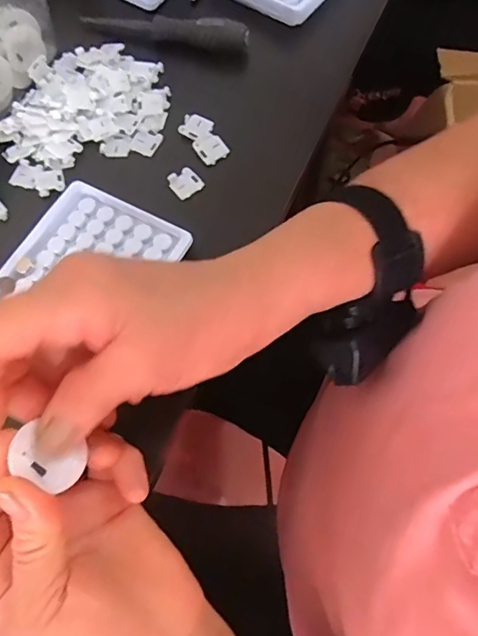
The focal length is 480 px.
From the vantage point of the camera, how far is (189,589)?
0.760 ft

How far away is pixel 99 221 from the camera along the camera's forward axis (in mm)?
319

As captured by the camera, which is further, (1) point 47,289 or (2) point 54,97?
(2) point 54,97

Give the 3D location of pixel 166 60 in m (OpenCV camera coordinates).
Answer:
(-0.063, -0.221, 0.403)

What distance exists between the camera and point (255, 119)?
42.7cm

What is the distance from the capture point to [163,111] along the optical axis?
361 millimetres

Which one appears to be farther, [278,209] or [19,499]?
[278,209]

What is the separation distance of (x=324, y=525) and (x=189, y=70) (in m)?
0.365

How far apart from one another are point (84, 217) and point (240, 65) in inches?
7.37

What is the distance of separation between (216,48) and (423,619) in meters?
0.392

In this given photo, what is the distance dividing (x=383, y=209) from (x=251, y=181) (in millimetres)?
244

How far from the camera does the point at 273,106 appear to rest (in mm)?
410

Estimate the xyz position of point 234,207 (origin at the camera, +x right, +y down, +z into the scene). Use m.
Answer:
(-0.005, -0.115, 0.492)

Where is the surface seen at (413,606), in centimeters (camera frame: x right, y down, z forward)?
(6.7, 11.1, 19.3)

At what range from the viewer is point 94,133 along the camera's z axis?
1.149 feet

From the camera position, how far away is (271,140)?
1.433 feet

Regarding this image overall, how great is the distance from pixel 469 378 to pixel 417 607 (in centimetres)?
9.2

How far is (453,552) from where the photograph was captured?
190 mm

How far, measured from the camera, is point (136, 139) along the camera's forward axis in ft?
1.159

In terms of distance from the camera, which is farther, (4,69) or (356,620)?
(4,69)

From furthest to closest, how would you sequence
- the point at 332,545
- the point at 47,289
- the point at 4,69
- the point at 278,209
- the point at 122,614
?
the point at 278,209 → the point at 4,69 → the point at 332,545 → the point at 122,614 → the point at 47,289

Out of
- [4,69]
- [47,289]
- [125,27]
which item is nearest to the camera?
[47,289]

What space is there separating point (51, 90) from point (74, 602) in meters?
0.346
